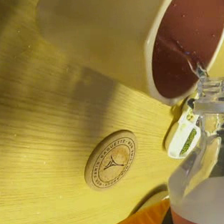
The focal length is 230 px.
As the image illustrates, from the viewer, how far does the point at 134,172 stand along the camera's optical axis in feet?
1.082

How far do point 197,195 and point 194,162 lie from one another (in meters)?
0.019

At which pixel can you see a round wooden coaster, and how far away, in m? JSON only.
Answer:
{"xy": [110, 160], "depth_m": 0.262}

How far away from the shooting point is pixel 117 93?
236mm

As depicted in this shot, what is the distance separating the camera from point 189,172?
105 mm

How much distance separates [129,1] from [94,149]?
18.2 cm

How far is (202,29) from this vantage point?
0.121 m

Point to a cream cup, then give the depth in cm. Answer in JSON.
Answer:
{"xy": [127, 23], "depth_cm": 8.6}

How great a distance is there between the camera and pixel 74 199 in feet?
0.785

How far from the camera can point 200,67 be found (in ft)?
0.412

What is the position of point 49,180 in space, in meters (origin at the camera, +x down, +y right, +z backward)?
(0.068, -0.064, -0.204)

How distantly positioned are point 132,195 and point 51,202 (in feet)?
0.568

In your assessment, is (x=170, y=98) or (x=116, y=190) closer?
(x=170, y=98)

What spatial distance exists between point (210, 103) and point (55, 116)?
0.127 m

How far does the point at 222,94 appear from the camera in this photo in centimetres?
9.7

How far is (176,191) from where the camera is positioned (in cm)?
10.8

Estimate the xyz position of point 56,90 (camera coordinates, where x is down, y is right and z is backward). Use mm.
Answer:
(-17, -45, -178)

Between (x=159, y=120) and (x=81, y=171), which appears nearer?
(x=81, y=171)

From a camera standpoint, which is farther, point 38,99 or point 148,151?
point 148,151
